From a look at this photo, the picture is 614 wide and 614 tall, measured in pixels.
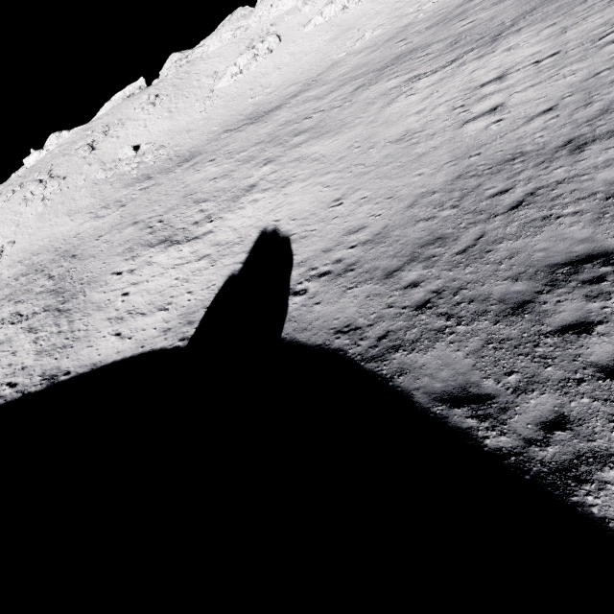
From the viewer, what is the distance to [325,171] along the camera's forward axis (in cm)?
1931

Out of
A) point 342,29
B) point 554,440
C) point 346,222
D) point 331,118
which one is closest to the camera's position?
point 554,440

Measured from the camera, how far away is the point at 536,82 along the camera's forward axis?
1284 centimetres

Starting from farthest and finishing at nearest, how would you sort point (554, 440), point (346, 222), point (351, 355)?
point (346, 222), point (351, 355), point (554, 440)

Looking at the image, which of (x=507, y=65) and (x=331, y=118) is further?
(x=331, y=118)

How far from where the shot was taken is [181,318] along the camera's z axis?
51.6ft

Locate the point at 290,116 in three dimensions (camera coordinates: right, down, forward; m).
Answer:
(-1.67, -18.91, 30.48)

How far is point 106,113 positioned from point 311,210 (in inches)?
2349

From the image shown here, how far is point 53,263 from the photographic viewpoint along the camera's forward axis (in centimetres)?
2964

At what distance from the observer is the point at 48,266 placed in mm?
29641

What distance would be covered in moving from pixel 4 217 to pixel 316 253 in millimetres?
55370

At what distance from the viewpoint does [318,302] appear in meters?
11.5

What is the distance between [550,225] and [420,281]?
335cm

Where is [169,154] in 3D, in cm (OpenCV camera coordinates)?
(-1853, -2046, 4131)

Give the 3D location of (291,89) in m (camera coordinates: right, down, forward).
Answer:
(-2.06, -28.25, 39.91)

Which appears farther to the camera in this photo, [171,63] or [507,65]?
[171,63]

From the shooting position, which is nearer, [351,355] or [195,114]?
[351,355]

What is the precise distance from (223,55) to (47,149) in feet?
121

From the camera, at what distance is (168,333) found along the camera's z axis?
15.3 metres

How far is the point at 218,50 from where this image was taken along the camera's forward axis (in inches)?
2199

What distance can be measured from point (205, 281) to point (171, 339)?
4.13 meters

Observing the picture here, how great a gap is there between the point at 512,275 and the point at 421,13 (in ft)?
146

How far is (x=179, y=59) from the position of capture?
58.8m
